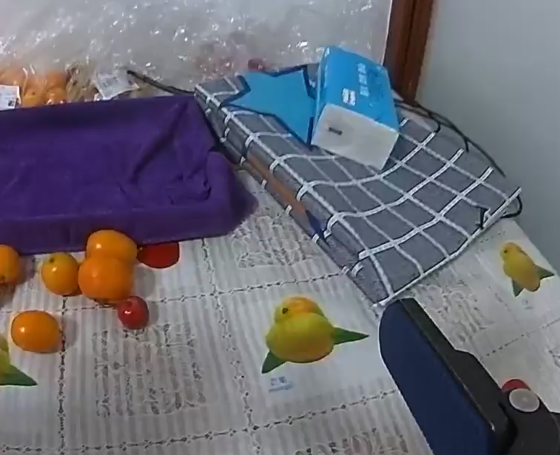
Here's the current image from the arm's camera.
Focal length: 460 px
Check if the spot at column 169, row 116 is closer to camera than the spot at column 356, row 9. Yep.
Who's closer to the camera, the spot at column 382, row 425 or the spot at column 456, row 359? The spot at column 456, row 359.
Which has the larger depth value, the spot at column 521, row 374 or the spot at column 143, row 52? The spot at column 143, row 52.
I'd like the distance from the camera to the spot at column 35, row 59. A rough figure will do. Roughly 531 mm.
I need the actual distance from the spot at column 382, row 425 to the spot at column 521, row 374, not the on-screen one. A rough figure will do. Roughly 134 mm.
